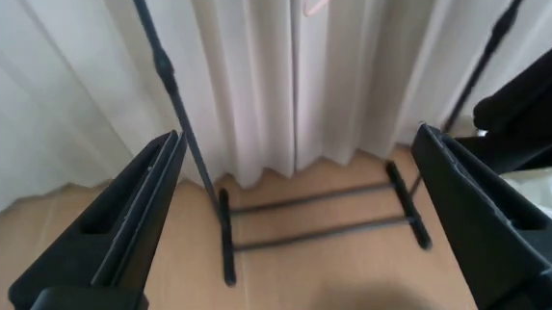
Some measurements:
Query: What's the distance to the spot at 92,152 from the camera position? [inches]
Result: Close to 49 inches.
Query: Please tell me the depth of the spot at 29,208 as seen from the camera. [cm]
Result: That's 144 centimeters.
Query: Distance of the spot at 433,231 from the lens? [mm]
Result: 1257 millimeters, roughly.
